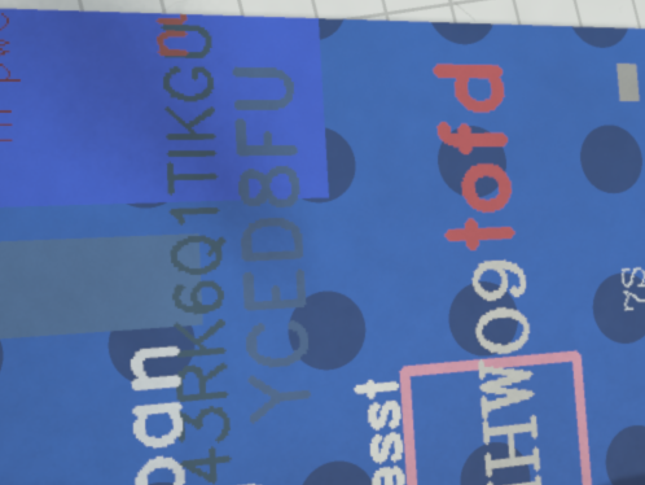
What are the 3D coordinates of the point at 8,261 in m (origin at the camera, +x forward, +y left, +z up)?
(0.143, 0.080, -0.005)

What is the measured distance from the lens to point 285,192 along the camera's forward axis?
0.509 feet

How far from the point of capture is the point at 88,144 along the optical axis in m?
0.148

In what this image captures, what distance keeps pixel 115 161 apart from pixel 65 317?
4.3cm

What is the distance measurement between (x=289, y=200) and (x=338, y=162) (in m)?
0.018

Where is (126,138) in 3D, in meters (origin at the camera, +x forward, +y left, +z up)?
(0.150, 0.053, 0.028)

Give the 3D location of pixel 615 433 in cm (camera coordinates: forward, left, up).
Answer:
(16.4, -9.0, -5.9)

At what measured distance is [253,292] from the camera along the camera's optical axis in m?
0.152

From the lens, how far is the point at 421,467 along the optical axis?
0.507 feet

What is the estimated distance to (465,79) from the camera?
0.167 meters

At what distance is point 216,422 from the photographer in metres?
0.147

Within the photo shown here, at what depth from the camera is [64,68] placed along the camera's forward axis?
0.149m

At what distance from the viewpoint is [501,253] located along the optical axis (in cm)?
16.4

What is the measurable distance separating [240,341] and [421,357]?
0.052 meters

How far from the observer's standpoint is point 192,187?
0.497 feet

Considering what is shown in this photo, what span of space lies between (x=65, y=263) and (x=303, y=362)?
0.223ft
